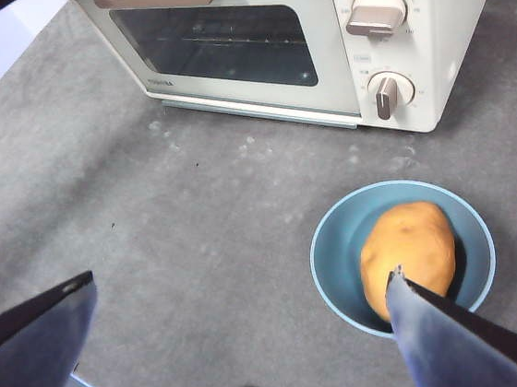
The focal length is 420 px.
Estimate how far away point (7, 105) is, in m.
0.754
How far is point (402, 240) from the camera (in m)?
0.294
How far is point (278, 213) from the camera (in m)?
0.415
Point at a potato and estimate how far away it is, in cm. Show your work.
Position in the image: (408, 246)
Edges: (361, 277), (453, 235)
Span in pixels = √((453 − 361)² + (277 − 235)²) = 101 px
Physical span ≈ 7.2 cm
Depth = focal length × physical span ÷ span in pixels = 420 × 7.2 ÷ 101 = 29.9 cm
